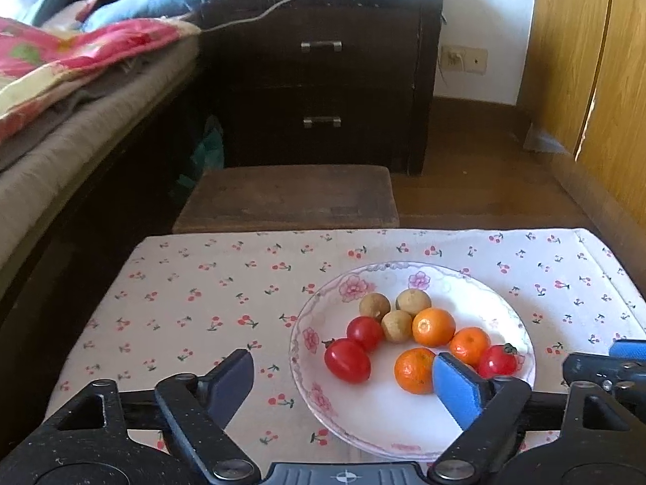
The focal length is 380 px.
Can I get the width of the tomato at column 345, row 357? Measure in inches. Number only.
1.5
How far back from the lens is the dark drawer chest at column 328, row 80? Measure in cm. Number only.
81.5
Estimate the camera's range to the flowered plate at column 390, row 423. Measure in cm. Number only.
24.9
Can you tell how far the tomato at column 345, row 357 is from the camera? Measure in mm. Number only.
265
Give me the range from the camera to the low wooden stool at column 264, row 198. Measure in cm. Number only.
47.2
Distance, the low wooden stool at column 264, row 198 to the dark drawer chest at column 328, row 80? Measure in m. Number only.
0.503
